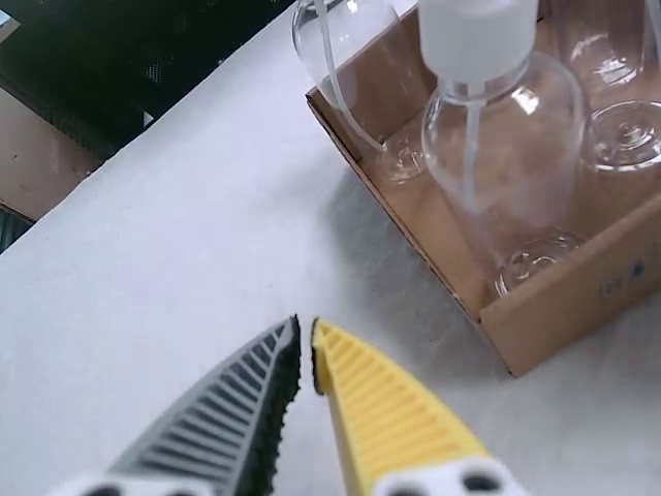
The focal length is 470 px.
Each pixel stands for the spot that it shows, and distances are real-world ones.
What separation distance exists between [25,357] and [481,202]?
284mm

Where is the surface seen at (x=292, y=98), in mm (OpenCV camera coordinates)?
(-16, -85, 278)

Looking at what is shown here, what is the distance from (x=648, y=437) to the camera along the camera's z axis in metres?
0.133

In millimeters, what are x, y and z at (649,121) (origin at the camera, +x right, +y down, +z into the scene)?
(121, -45, 173)

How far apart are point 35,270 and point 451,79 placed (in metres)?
0.321

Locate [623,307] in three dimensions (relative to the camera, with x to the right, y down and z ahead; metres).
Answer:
(0.094, 0.020, 0.147)

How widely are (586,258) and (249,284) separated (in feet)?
0.493

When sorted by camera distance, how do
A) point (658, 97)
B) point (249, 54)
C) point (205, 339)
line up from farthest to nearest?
point (249, 54)
point (205, 339)
point (658, 97)

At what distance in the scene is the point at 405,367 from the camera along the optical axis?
0.570 feet

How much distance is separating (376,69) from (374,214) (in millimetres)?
62

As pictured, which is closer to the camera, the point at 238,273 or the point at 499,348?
the point at 499,348

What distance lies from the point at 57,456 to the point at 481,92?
0.830 ft

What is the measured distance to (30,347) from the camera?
0.931ft

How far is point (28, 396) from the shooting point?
0.264 meters

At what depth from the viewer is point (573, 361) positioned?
15.0 cm

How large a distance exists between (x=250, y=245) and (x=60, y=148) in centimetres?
60.6

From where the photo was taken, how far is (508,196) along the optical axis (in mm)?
108

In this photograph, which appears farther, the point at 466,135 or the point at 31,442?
the point at 31,442

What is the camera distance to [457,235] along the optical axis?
7.43 inches

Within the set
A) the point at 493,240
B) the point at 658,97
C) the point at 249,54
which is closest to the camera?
the point at 493,240

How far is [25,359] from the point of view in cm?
28.1

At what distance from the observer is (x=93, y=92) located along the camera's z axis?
2.701 feet

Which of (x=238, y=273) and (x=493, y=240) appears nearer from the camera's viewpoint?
(x=493, y=240)
